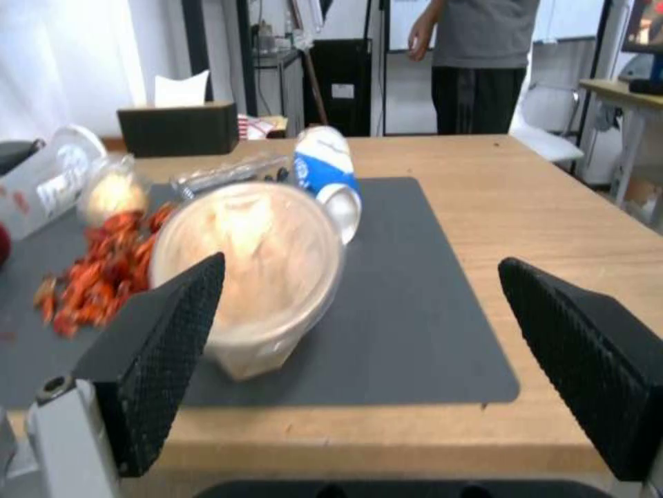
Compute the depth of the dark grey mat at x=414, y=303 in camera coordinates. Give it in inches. 12.0
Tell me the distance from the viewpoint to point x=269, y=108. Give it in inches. 69.2
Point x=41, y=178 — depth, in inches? 17.3
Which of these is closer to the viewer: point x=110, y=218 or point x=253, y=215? point x=253, y=215
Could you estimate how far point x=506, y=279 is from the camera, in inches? 4.6
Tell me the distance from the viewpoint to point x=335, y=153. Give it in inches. 17.2
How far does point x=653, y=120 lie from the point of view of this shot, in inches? 40.5
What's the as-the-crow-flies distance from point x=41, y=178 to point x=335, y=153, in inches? 15.5
